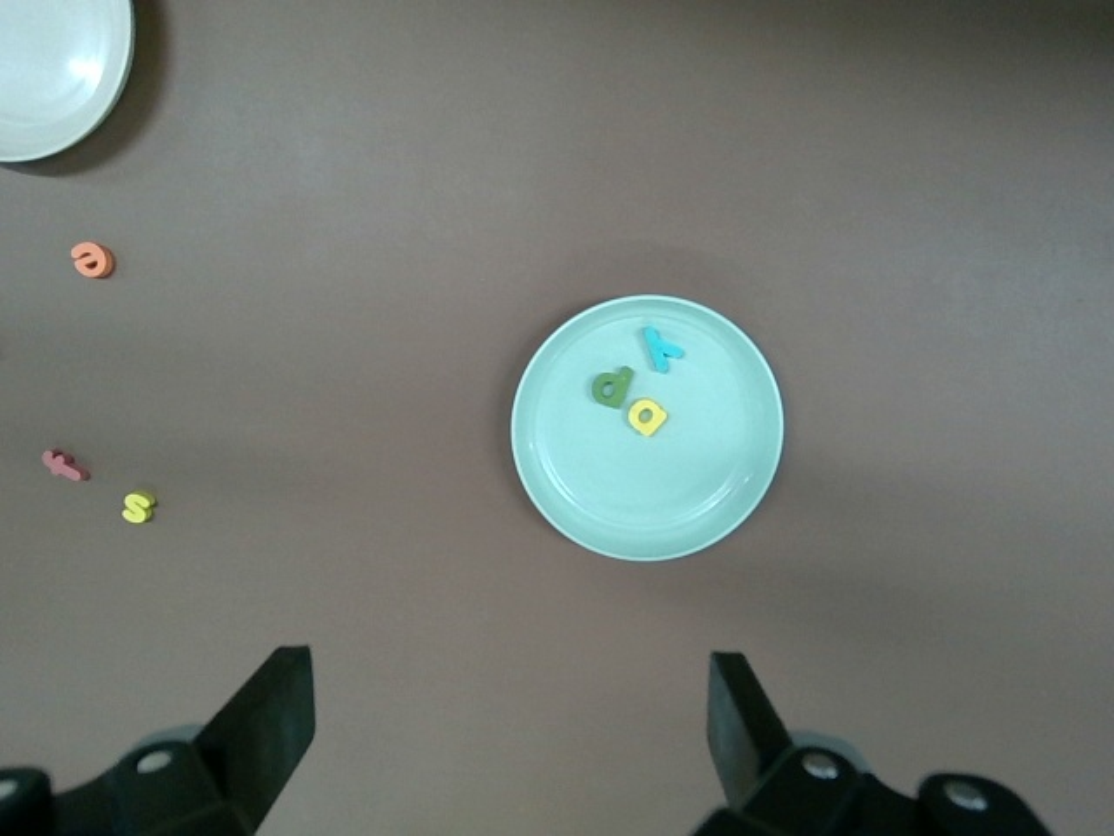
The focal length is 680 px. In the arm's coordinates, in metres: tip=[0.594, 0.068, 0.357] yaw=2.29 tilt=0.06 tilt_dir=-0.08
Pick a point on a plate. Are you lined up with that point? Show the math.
Plate: at (632, 492)
Spot straight below the gripper: (562, 424)
Gap right in the image ≈ 0.052 m
Gap up in the image ≈ -0.054 m
Image right, in the arm's axes = (cos(yaw), sin(yaw)) = (cos(2.29), sin(2.29)) = (-0.659, 0.752)
Image up, in the arm's axes = (-sin(yaw), cos(yaw)) = (-0.752, -0.659)
Move = gap right × image right + gap up × image up = 0.052 × (-0.659, 0.752) + (-0.054) × (-0.752, -0.659) = (0.006, 0.075) m
New position = tip + move = (0.594, 0.068) + (0.006, 0.075) = (0.600, 0.143) m
Distance to move = √(0.006² + 0.075²) = 0.075 m
Lined up (within 0.02 m)? 0.075 ≥ 0.02, so no
